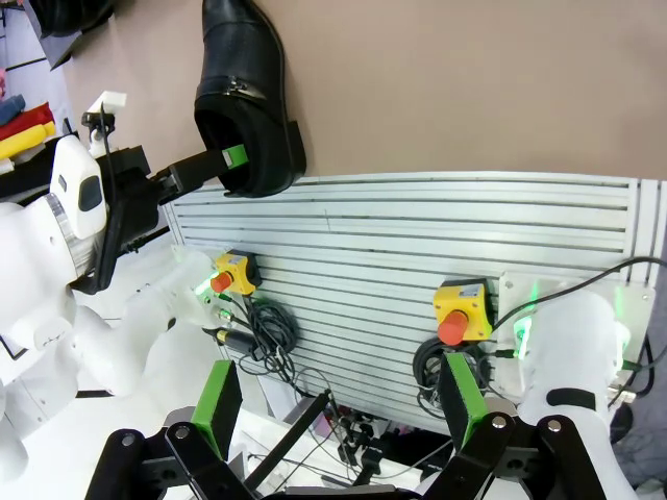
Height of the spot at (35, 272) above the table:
31.7cm
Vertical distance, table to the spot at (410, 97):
0.0cm
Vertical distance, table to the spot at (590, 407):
8.1cm
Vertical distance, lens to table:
36.0cm
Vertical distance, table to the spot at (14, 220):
31.4cm
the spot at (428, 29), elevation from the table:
0.0cm
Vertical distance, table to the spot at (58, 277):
29.8cm
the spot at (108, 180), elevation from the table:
21.6cm
